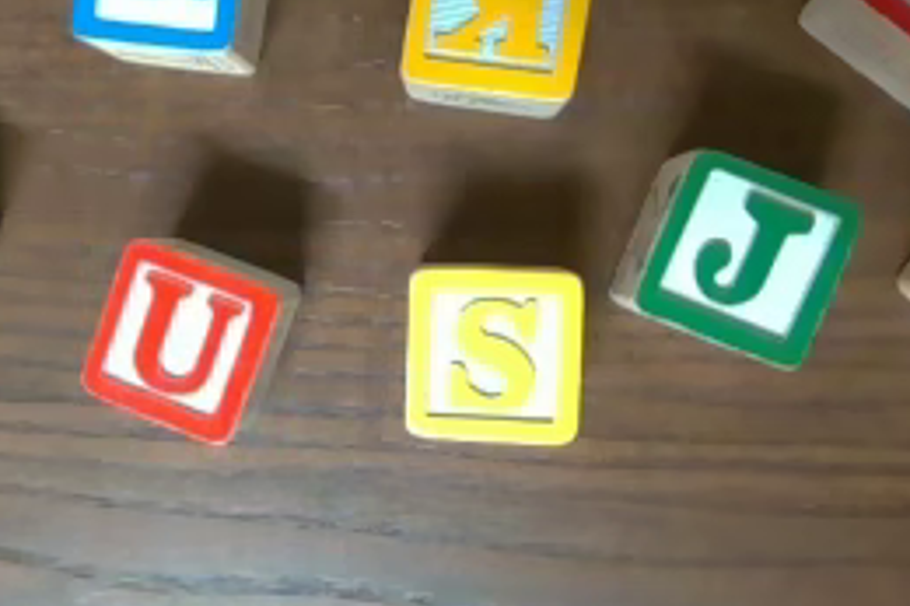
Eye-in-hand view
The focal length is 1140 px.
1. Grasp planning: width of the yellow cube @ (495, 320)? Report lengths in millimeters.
approximately 29 mm
